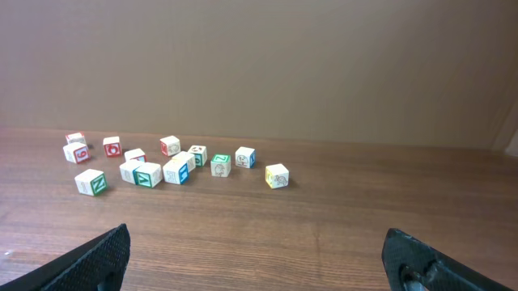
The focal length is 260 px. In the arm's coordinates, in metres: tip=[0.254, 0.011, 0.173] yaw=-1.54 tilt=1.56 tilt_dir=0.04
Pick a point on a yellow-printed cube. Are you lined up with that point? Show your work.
Yellow-printed cube: pixel (277, 175)
Spot straight below the gripper: below the picture
Gap right in the picture ≈ 0.036 m
Gap up in the picture ≈ 0.306 m
Picture right, in the arm's axes = (cos(yaw), sin(yaw)) = (cos(-1.54), sin(-1.54)) = (0.031, -1.000)
Picture up, in the arm's axes = (-sin(yaw), cos(yaw)) = (1.000, 0.031)
Move = gap right * picture right + gap up * picture up = 0.036 * (0.031, -1.000) + 0.306 * (1.000, 0.031) = (0.307, -0.027) m
Goal = tip + move = (0.254, 0.011) + (0.307, -0.027) = (0.561, -0.016) m
Length of the move = sqrt(0.307^2 + (-0.027)^2) = 0.308 m
Lined up (within 0.02 m)? 0.308 >= 0.02, so no
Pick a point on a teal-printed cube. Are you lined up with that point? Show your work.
Teal-printed cube: pixel (147, 173)
Spot straight below the gripper: below the picture
Gap right in the picture ≈ -0.178 m
Gap up in the picture ≈ 0.298 m
Picture right, in the arm's axes = (cos(yaw), sin(yaw)) = (cos(-1.54), sin(-1.54)) = (0.031, -1.000)
Picture up, in the arm's axes = (-sin(yaw), cos(yaw)) = (1.000, 0.031)
Move = gap right * picture right + gap up * picture up = -0.178 * (0.031, -1.000) + 0.298 * (1.000, 0.031) = (0.292, 0.187) m
Goal = tip + move = (0.254, 0.011) + (0.292, 0.187) = (0.546, 0.198) m
Length of the move = sqrt(0.292^2 + 0.187^2) = 0.347 m
Lined up (within 0.02 m)? 0.347 >= 0.02, so no
